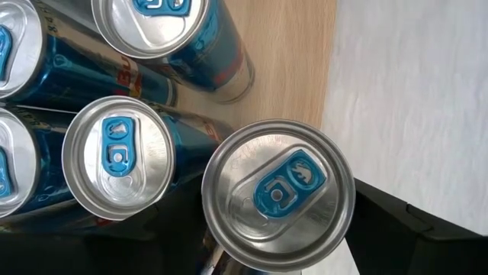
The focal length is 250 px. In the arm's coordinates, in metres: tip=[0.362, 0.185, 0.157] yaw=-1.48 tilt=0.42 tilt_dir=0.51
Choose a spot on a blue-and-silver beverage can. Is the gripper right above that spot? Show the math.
Blue-and-silver beverage can: pixel (139, 146)
Going straight down, the gripper lands at: (268, 183)
Offset right in the picture ≈ -0.041 m
Offset up in the picture ≈ 0.016 m
Picture right, in the arm's axes = (cos(yaw), sin(yaw)) = (cos(-1.48), sin(-1.48)) = (0.091, -0.996)
Picture up, in the arm's axes = (-sin(yaw), cos(yaw)) = (0.996, 0.091)
Move = offset right × picture right + offset up × picture up = -0.041 × (0.091, -0.996) + 0.016 × (0.996, 0.091) = (0.012, 0.042) m
New position = tip + move = (0.362, 0.185) + (0.012, 0.042) = (0.374, 0.227) m
Length of the move = √(0.012² + 0.042²) = 0.044 m
Lined up (within 0.02 m)? 0.044 ≥ 0.02, so no
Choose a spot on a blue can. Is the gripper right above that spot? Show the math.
Blue can: pixel (63, 69)
Going straight down, the gripper lands at: (268, 183)
Offset right in the picture ≈ -0.089 m
Offset up in the picture ≈ 0.050 m
Picture right, in the arm's axes = (cos(yaw), sin(yaw)) = (cos(-1.48), sin(-1.48)) = (0.091, -0.996)
Picture up, in the arm's axes = (-sin(yaw), cos(yaw)) = (0.996, 0.091)
Move = offset right × picture right + offset up × picture up = -0.089 × (0.091, -0.996) + 0.050 × (0.996, 0.091) = (0.042, 0.093) m
New position = tip + move = (0.362, 0.185) + (0.042, 0.093) = (0.404, 0.278) m
Length of the move = √(0.042² + 0.093²) = 0.102 m
Lined up (within 0.02 m)? 0.102 ≥ 0.02, so no
